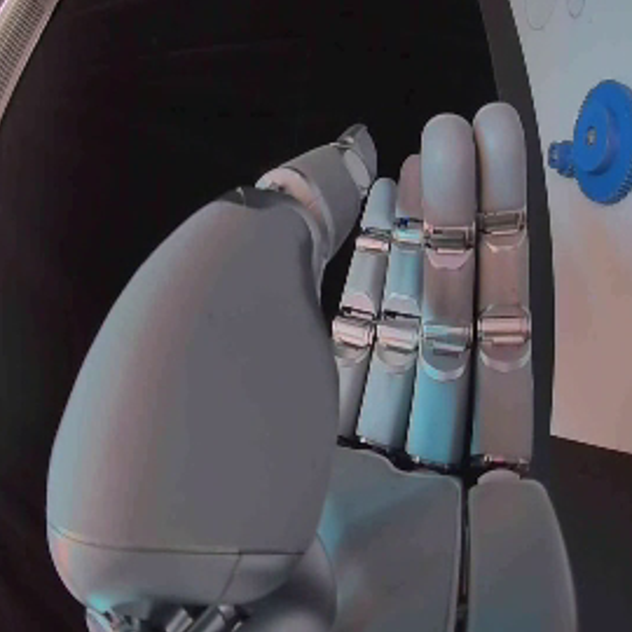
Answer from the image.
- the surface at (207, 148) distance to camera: 67 cm
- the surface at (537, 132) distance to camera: 22 cm
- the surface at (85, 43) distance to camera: 78 cm
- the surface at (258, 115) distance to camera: 66 cm
